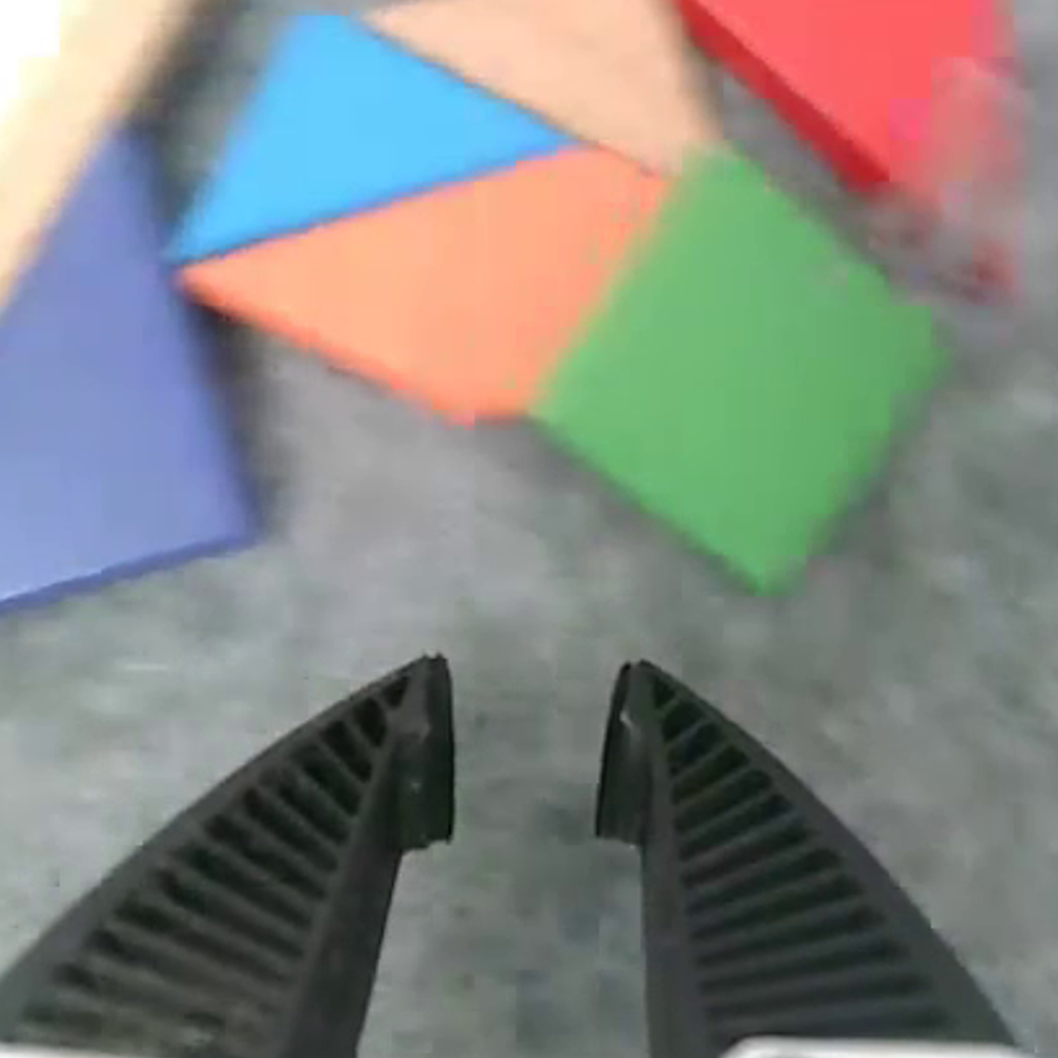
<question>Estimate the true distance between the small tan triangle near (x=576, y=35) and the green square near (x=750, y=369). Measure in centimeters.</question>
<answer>Approx. 4.6 centimetres.</answer>
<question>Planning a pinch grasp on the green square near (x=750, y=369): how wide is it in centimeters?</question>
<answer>Approx. 3.6 centimetres.</answer>
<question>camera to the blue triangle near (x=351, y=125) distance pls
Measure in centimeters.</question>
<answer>Approx. 13.2 centimetres.</answer>
